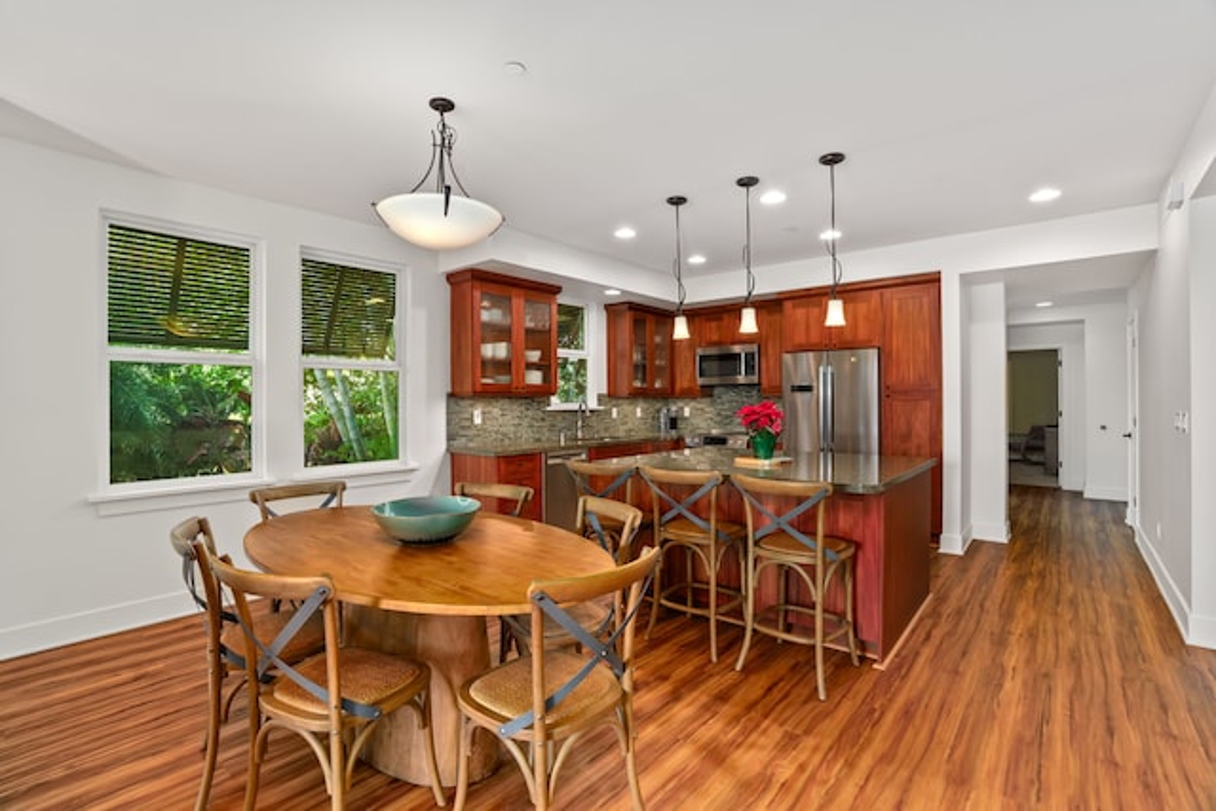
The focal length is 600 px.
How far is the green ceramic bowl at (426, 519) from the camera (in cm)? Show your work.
Endpoints: (373, 515), (480, 508)
Actual size ~ 38.1 cm
Apparent size = sqrt((480 - 373)**2 + (515 - 508)**2) = 107 px
Depth = focal length * actual size / apparent size = 600 * 38.1 / 107 = 213.6 cm
